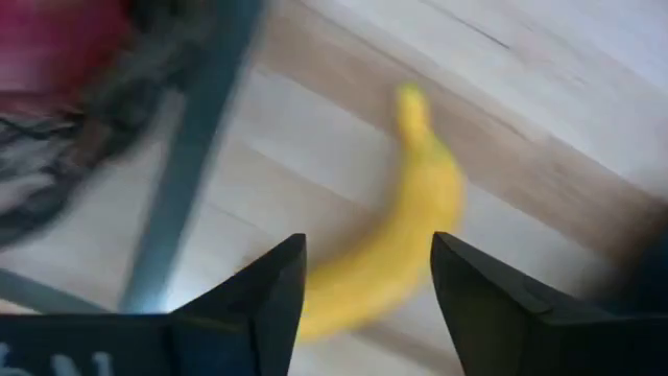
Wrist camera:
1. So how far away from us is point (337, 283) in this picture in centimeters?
About 18.7 centimetres
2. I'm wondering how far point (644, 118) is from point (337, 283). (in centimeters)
About 18.6 centimetres
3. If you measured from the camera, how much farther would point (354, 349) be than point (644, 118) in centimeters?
About 6.8 centimetres
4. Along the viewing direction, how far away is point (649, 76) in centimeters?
About 16.9 centimetres
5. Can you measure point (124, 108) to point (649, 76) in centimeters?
About 27.4 centimetres
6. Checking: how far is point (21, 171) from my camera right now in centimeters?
About 18.7 centimetres
